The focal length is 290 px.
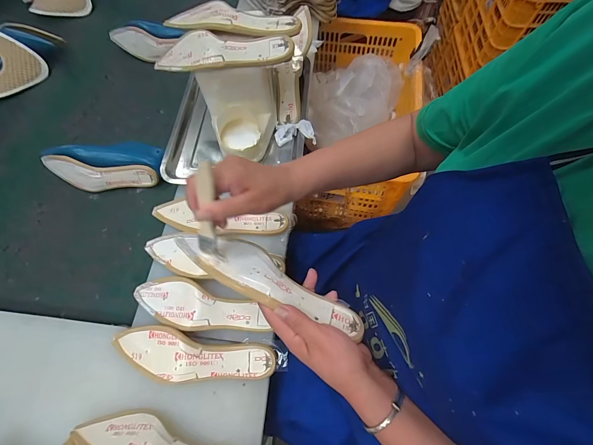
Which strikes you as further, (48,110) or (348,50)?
(348,50)

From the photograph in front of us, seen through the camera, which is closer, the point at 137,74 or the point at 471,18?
the point at 137,74

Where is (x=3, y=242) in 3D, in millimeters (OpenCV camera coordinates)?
(-636, 43, 630)

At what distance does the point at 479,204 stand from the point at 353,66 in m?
1.006

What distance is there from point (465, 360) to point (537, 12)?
1.322 m

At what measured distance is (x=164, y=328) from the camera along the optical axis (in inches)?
18.43

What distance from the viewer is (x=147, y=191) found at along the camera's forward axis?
0.667m

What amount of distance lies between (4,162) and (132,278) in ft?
1.603

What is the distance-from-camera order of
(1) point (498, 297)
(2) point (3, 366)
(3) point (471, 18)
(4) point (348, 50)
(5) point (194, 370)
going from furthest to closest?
(3) point (471, 18)
(4) point (348, 50)
(2) point (3, 366)
(5) point (194, 370)
(1) point (498, 297)

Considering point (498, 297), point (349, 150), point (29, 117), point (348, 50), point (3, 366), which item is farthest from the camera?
point (348, 50)

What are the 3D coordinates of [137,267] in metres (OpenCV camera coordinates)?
(-0.326, 0.093, 0.595)

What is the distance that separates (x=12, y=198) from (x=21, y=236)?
0.381 feet

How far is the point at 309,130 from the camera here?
63.2 centimetres

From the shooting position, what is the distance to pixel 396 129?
0.394m

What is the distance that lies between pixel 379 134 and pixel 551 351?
0.303 m

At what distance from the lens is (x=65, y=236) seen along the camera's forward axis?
634 mm

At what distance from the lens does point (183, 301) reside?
482 millimetres

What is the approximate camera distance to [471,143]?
284mm

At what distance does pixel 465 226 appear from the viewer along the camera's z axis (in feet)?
0.808

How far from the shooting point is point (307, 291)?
0.367 meters

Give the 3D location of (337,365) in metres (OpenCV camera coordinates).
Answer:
(0.041, 0.144, 0.294)

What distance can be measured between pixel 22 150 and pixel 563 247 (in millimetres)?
1035

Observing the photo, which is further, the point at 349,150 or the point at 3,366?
the point at 3,366
